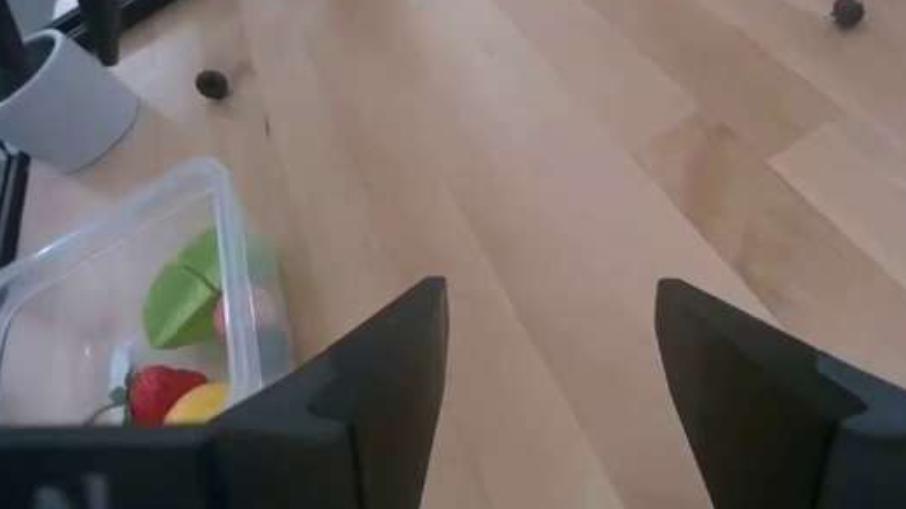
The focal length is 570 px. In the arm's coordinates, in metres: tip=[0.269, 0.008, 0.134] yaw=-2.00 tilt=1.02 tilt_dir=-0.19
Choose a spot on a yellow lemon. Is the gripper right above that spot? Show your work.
Yellow lemon: at (196, 407)
Where the gripper would land: (672, 459)
Error right in the image ≈ -0.207 m
Error up in the image ≈ 0.030 m
Image right, in the arm's axes = (cos(yaw), sin(yaw)) = (cos(-2.00), sin(-2.00)) = (-0.416, -0.909)
Image up, in the arm's axes = (-sin(yaw), cos(yaw)) = (0.909, -0.416)
Move = error right * image right + error up * image up = -0.207 * (-0.416, -0.909) + 0.030 * (0.909, -0.416) = (0.113, 0.176) m
Goal = tip + move = (0.269, 0.008) + (0.113, 0.176) = (0.382, 0.184) m
Distance to move = sqrt(0.113^2 + 0.176^2) = 0.209 m
Lined up (within 0.02 m)? 0.209 >= 0.02, so no
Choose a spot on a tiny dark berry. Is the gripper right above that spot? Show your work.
Tiny dark berry: at (847, 13)
Where the gripper would land: (672, 459)
Error right in the image ≈ 0.127 m
Error up in the image ≈ 0.208 m
Image right, in the arm's axes = (cos(yaw), sin(yaw)) = (cos(-2.00), sin(-2.00)) = (-0.416, -0.909)
Image up, in the arm's axes = (-sin(yaw), cos(yaw)) = (0.909, -0.416)
Move = error right * image right + error up * image up = 0.127 * (-0.416, -0.909) + 0.208 * (0.909, -0.416) = (0.136, -0.202) m
Goal = tip + move = (0.269, 0.008) + (0.136, -0.202) = (0.405, -0.194) m
Distance to move = sqrt(0.136^2 + (-0.202)^2) = 0.244 m
Lined up (within 0.02 m)? 0.244 >= 0.02, so no
